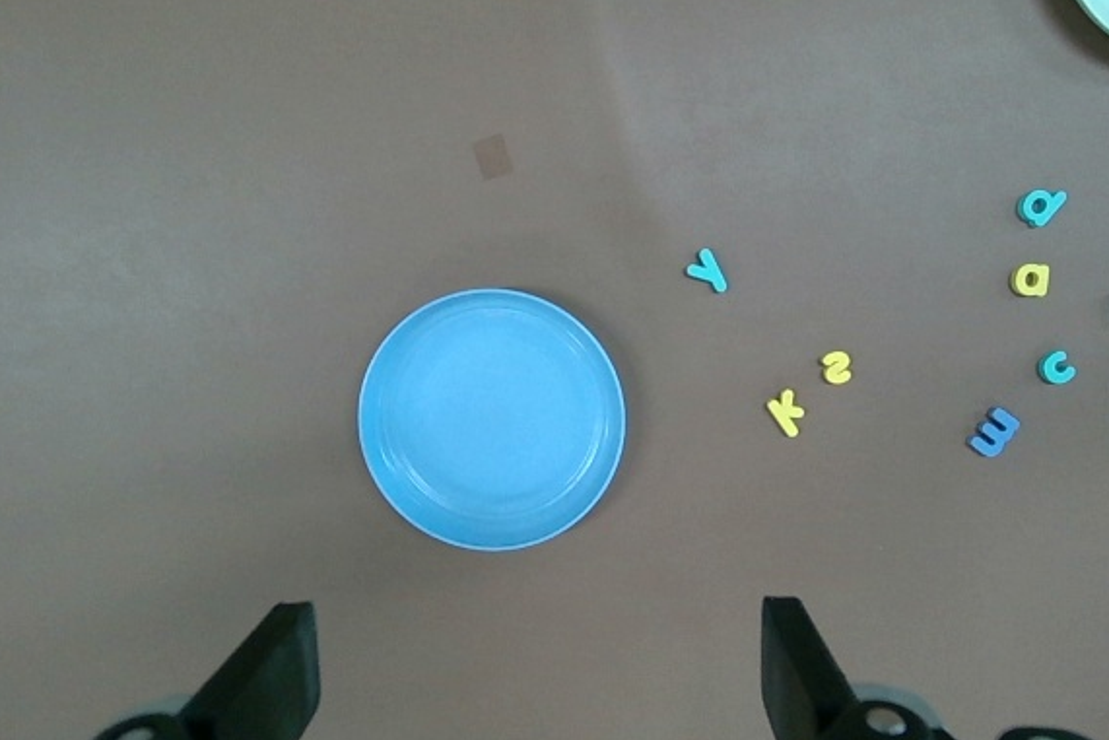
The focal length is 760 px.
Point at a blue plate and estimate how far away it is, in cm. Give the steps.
Position in the image: (492, 397)
Edge pixels: (360, 420), (624, 420)
Span in the image = 624 − 360 = 264 px
True span ≈ 19.6 cm
Depth = focal length × true span ÷ span in the image = 760 × 19.6 ÷ 264 = 56.4 cm
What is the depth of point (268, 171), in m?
0.563
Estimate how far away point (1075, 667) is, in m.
0.601
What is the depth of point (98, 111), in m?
0.558
